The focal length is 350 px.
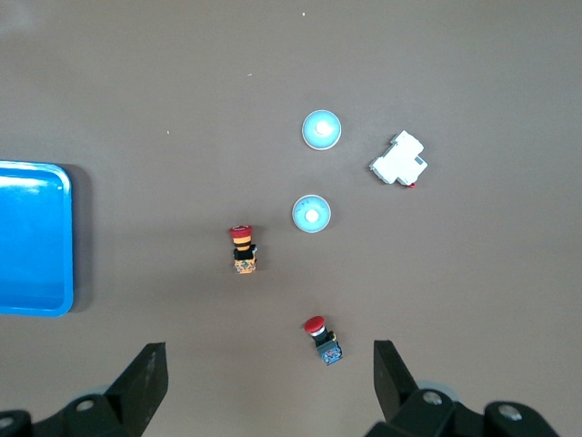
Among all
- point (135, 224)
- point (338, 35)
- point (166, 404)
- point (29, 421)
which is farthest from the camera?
point (166, 404)

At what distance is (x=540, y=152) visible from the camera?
57.6cm

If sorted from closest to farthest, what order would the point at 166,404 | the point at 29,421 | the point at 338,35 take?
the point at 29,421
the point at 338,35
the point at 166,404

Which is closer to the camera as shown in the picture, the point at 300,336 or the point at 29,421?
the point at 29,421

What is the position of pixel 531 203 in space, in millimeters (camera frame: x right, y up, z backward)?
(401, 28, -587)

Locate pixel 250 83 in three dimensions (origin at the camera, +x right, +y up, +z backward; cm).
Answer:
(-7.0, 22.5, -57.7)

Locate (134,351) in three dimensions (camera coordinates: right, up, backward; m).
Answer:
(-0.293, -0.243, -0.643)

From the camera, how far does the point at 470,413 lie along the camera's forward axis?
0.343 ft

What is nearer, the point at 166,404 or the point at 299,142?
the point at 299,142

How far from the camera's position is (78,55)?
57.9cm

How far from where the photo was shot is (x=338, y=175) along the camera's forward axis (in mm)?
592

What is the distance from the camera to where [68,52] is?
57.9 cm

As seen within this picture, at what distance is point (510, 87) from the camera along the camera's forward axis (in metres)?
0.564

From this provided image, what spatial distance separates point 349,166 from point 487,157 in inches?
9.02

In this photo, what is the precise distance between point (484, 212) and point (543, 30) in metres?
0.298

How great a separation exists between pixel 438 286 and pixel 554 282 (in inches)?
7.81

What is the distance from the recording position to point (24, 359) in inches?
25.69

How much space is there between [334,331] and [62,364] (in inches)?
20.09

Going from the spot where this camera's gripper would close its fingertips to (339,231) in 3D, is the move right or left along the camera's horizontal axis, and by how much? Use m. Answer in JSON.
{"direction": "right", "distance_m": 0.090}

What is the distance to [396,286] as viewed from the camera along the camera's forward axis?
2.009 ft

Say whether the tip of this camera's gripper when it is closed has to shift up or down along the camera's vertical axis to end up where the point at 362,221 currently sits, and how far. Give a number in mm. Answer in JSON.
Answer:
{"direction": "up", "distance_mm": 57}

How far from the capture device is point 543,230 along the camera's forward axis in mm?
592

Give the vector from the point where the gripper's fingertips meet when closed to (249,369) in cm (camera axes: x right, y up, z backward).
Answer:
(-6.9, -21.2, -47.6)

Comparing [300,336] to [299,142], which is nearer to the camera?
[299,142]

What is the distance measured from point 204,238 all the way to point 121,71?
12.23 inches

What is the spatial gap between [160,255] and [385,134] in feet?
1.436

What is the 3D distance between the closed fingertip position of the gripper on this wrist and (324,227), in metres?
0.424
